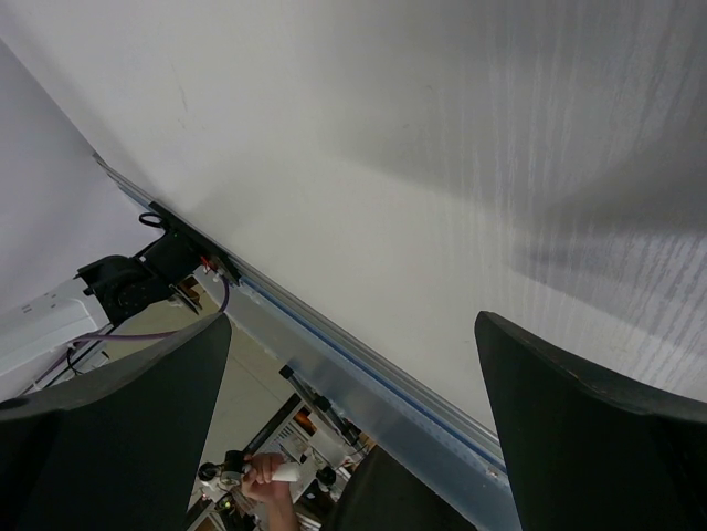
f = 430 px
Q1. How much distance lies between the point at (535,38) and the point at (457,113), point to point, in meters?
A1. Just about 0.033 meters.

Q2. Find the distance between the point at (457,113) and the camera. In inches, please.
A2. Somewhere near 5.0 inches.

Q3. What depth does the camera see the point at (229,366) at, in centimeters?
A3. It's roughly 299.4 centimeters from the lens.

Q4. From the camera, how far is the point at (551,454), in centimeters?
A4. Roughly 9.4 centimeters.

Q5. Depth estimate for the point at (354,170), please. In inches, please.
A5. I'd estimate 7.5 inches.

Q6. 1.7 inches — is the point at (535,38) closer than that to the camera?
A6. Nope

